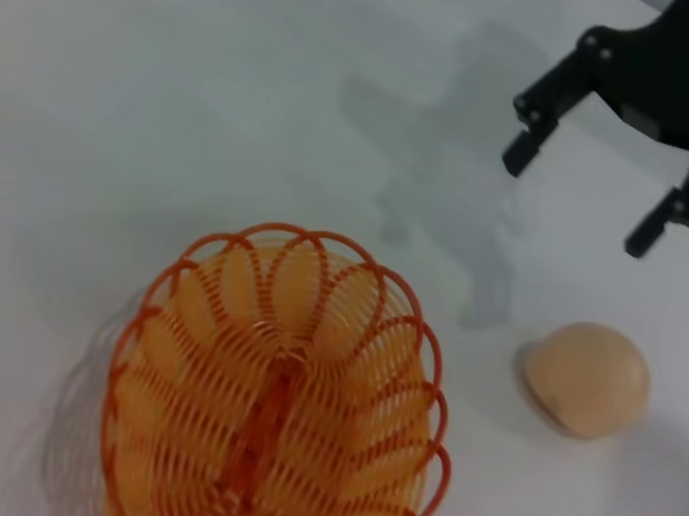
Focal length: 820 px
Query: Between the tabletop at [100, 53] and the yellow basket at [273, 402], what's closest to the camera?
Result: yellow basket
Query: How far is it from the egg yolk pastry at [588, 379] over to the tabletop at [100, 53] (inches)? Number only.
Result: 12.6
Query: check: width of the egg yolk pastry at [588, 379] < 1 inch?
Result: No.
